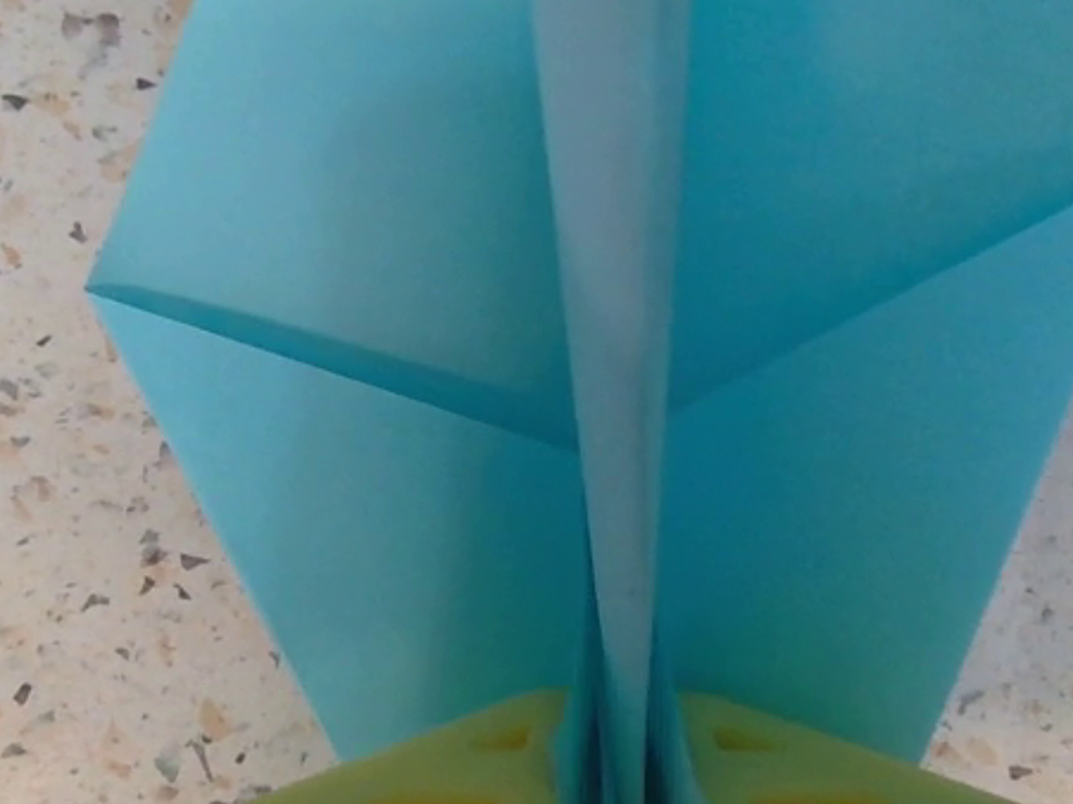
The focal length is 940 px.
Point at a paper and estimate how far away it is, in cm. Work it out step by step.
Pixel: (619, 243)
Edges: (145, 140), (1036, 474)
Span in pixels = √((1036 - 145)² + (474 - 140)²) = 952 px
Actual span ≈ 9.8 cm
Depth = focal length · actual span / span in pixels = 940 · 9.8 / 952 = 9.7 cm
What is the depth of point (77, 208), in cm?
9.7
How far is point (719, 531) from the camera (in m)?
0.096
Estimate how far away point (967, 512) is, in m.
0.100
